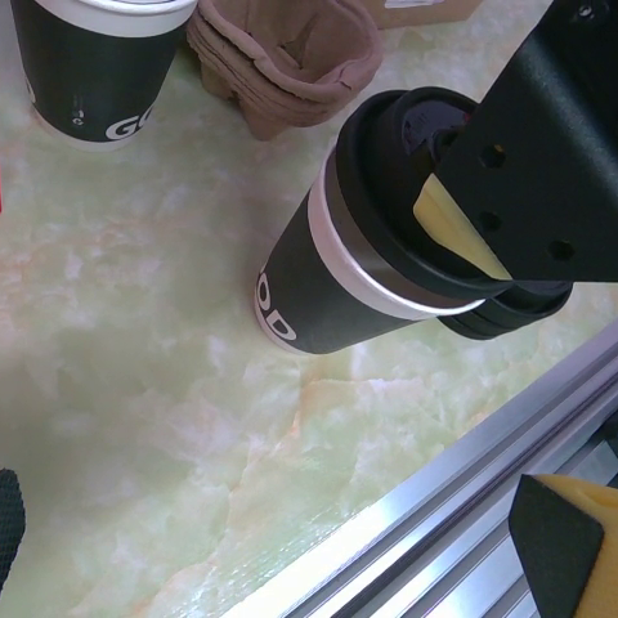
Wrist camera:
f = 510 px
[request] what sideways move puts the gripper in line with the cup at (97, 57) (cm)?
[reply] left by 7.3
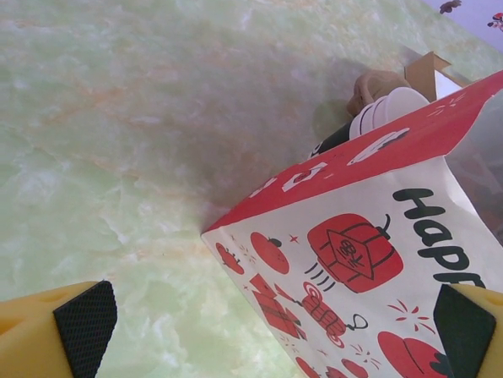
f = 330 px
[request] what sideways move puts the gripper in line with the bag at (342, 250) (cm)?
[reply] right by 3.8
